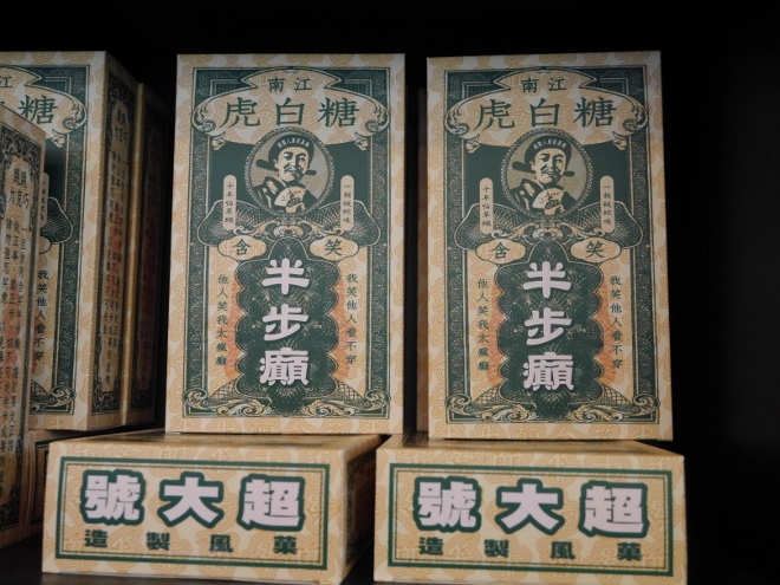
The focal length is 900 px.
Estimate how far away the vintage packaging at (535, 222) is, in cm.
52.2
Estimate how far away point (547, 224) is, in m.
0.49
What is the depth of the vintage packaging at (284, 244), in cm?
52.9
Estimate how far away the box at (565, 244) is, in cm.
52.2
